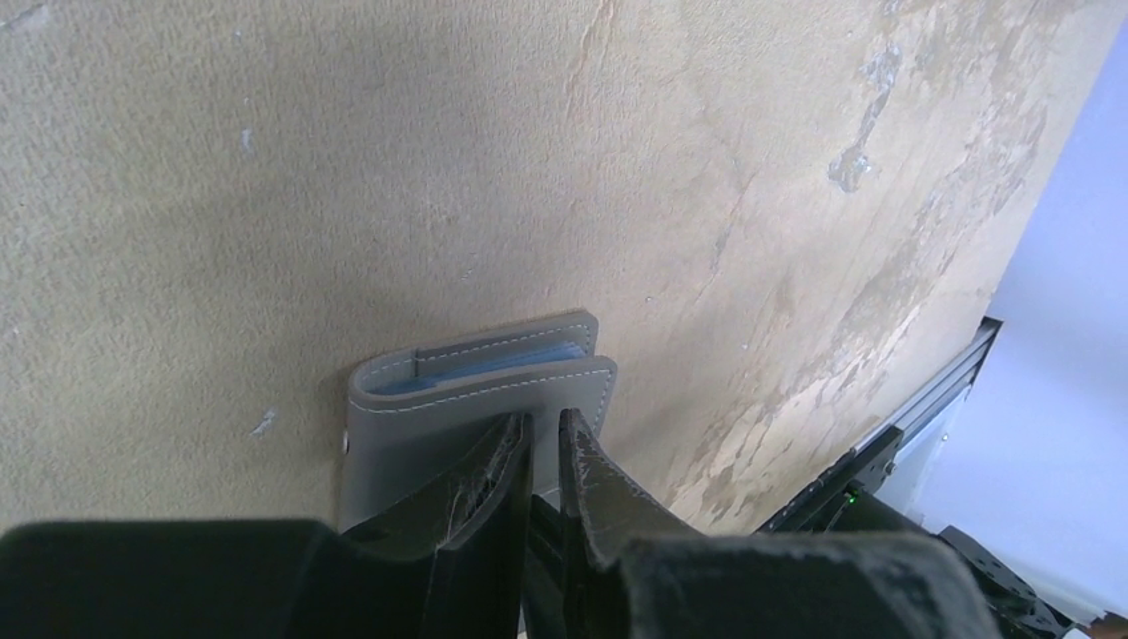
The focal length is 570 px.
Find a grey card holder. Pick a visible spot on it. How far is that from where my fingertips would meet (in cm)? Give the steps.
Where the fingertips would meet: pixel (542, 422), depth ~ 14.8 cm
Grey card holder: pixel (428, 392), depth ~ 13.3 cm
Ahead = object depth - fingertip depth = 13.3 - 14.8 = -1.5 cm
Right of the fingertips ~ -2.6 cm
Down from the fingertips ~ -0.9 cm
Total distance = sqrt(ahead**2 + right**2 + down**2) = sqrt((-1.5)**2 + (-2.6)**2 + (-0.9)**2) = 3.1 cm
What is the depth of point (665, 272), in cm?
18.8
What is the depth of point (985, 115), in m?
0.313
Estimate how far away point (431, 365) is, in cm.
14.0
